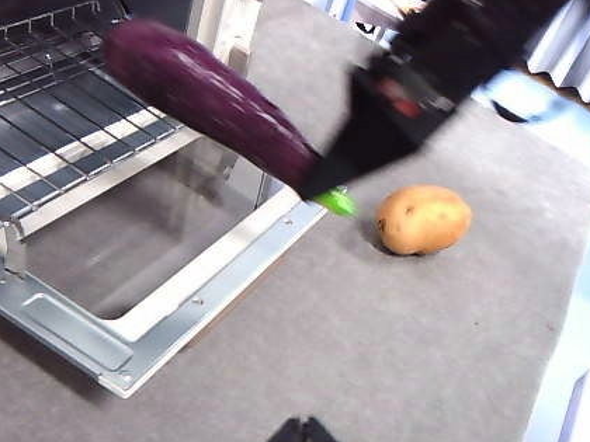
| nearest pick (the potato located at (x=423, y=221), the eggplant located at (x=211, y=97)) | eggplant |
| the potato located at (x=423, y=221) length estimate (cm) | 9 |
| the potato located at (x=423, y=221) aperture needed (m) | 0.06 |
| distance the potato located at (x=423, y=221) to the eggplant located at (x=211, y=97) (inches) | 11 |
